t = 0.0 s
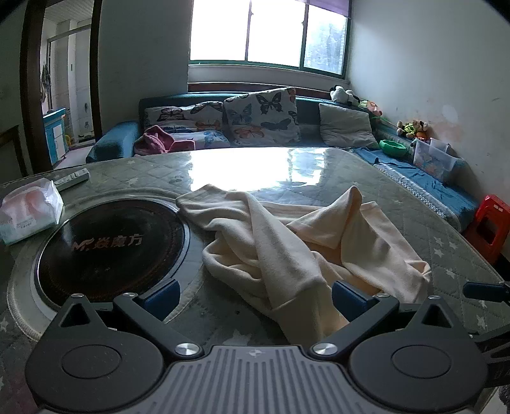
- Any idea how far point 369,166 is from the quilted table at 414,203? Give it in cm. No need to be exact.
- 20 centimeters
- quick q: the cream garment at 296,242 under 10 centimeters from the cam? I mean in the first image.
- no
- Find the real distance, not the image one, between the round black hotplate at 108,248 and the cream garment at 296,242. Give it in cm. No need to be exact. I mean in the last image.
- 23 centimeters
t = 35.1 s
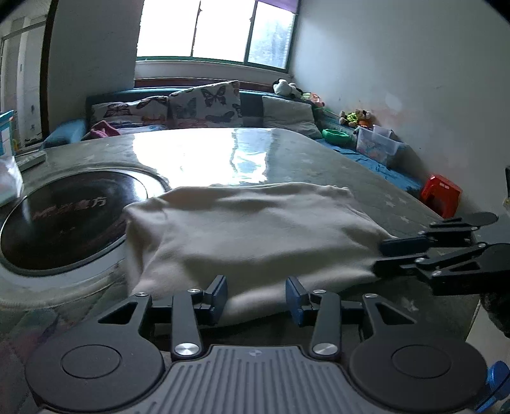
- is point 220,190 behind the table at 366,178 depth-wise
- no
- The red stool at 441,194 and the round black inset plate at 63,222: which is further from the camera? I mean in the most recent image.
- the red stool
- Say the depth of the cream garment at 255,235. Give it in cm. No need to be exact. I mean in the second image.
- 19 centimeters
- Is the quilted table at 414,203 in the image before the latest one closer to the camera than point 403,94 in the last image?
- yes
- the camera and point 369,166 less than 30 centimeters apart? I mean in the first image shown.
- no
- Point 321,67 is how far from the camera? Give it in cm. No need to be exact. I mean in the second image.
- 228 centimeters
